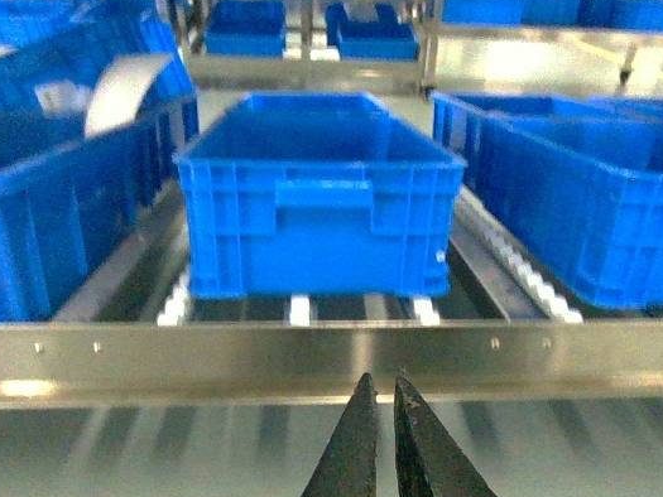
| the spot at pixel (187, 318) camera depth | 58.6 centimetres |
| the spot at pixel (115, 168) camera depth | 73.8 centimetres |
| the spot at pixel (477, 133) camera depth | 98.2 centimetres |
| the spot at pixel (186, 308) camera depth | 59.3 centimetres |
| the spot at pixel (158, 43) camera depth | 110.0 centimetres |
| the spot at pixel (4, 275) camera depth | 49.2 centimetres |
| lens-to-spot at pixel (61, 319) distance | 51.1 centimetres |
